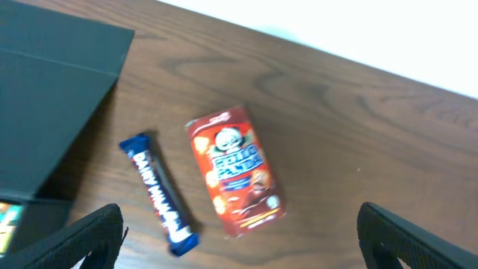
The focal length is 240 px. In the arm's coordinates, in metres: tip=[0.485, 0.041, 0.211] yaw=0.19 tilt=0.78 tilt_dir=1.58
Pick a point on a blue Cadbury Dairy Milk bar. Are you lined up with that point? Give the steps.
Blue Cadbury Dairy Milk bar: at (183, 239)
Spot straight below the gripper: (206, 218)
Error right in the image ≈ -0.025 m
Error up in the image ≈ -0.022 m
Image right, in the arm's axes = (cos(yaw), sin(yaw)) = (cos(0.19), sin(0.19)) = (0.982, 0.189)
Image up, in the arm's axes = (-sin(yaw), cos(yaw)) = (-0.189, 0.982)
Move = error right · image right + error up · image up = -0.025 · (0.982, 0.189) + (-0.022) · (-0.189, 0.982) = (-0.020, -0.026) m
New position = tip + move = (0.485, 0.041) + (-0.020, -0.026) = (0.465, 0.015) m
Distance to move = √((-0.020)² + (-0.026)²) = 0.033 m
Lined up (within 0.02 m)? 0.033 ≥ 0.02, so no
